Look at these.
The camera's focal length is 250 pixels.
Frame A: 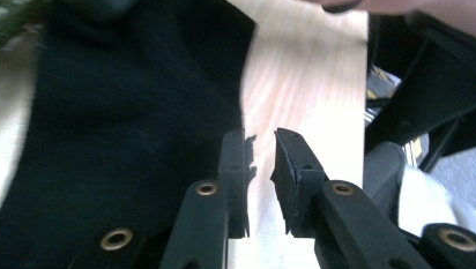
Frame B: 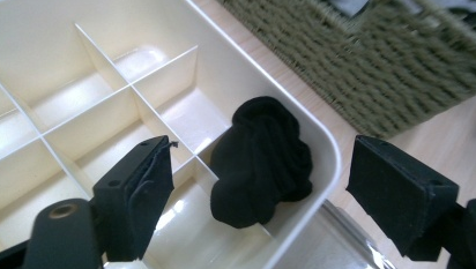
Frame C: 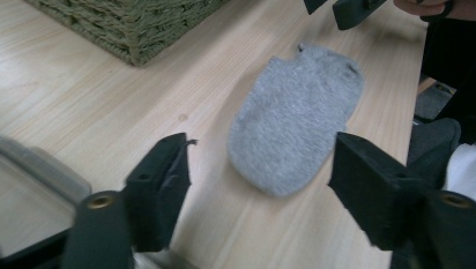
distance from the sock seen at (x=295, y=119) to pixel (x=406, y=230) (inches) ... 4.7
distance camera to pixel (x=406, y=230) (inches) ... 2.8
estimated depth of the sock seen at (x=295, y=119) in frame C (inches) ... 7.3
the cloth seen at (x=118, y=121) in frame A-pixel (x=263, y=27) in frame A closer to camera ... cloth seen at (x=118, y=121) in frame A
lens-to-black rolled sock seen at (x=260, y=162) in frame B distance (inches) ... 5.3
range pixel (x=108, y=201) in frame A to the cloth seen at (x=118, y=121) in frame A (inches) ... 1.4
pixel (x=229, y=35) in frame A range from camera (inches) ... 6.7
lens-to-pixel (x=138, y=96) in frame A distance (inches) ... 4.9
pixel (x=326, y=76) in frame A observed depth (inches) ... 7.5
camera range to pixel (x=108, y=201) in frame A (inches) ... 3.3
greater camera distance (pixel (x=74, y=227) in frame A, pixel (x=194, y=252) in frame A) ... pixel (x=74, y=227) in frame A
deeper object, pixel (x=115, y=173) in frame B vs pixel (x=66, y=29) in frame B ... pixel (x=66, y=29) in frame B
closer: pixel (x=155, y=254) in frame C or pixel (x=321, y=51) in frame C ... pixel (x=155, y=254) in frame C
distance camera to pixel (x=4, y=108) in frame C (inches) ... 5.6
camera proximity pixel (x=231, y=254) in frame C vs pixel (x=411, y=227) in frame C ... pixel (x=411, y=227) in frame C
